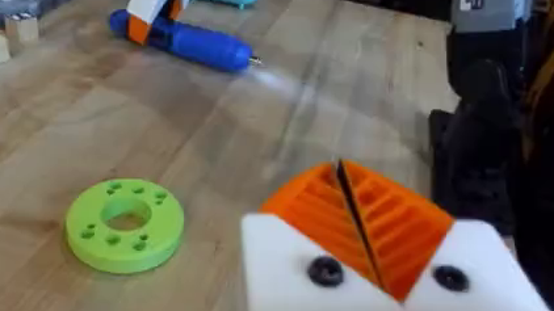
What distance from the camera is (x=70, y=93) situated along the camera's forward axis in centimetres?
51.1

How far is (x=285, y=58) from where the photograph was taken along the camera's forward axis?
68.8 cm

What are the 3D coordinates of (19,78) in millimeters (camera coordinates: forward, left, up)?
(520, 296, 89)

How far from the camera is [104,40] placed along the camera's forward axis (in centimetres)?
63.7

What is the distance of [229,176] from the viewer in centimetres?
44.8

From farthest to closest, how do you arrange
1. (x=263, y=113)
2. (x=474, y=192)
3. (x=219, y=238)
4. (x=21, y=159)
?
(x=263, y=113)
(x=474, y=192)
(x=21, y=159)
(x=219, y=238)

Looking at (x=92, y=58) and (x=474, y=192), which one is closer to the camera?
(x=474, y=192)

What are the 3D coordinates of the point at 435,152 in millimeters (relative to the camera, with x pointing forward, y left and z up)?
(536, -168, 3)

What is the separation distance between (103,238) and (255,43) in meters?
0.450

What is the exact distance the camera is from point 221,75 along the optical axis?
0.609 m

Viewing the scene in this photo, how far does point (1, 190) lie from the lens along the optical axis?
374mm

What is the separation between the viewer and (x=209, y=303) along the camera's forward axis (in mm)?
329

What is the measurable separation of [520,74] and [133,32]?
438 mm

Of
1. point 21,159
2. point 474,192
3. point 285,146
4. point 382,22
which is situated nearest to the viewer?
point 21,159

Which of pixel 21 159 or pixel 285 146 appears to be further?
pixel 285 146

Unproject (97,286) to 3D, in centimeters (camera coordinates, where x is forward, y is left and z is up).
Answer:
(32.1, 12.5, -9.1)

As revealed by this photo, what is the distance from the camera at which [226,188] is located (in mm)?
433

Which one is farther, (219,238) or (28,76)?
(28,76)

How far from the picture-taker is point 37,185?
1.272 feet

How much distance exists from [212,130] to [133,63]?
0.172m

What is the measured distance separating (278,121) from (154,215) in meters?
0.224

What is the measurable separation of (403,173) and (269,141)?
0.140m

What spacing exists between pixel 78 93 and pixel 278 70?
268 mm
